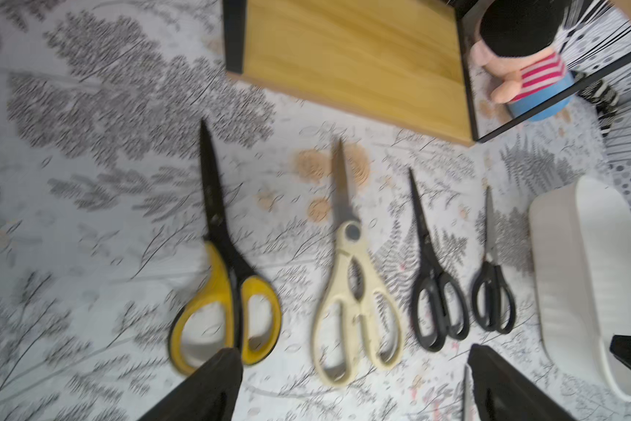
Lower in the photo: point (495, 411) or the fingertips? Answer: Point (495, 411) is lower in the photo.
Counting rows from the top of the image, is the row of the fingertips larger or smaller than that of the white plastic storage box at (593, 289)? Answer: The row number is larger for the fingertips.
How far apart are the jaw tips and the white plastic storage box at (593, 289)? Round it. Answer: My estimate: 0.33 m.
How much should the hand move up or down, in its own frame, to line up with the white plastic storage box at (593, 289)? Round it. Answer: The gripper should go 0.10 m down.
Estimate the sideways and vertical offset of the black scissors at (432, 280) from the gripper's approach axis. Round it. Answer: Move the gripper 0.08 m right and 0.08 m down.
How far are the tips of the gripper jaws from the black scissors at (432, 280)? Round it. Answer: About 0.17 m straight-line.
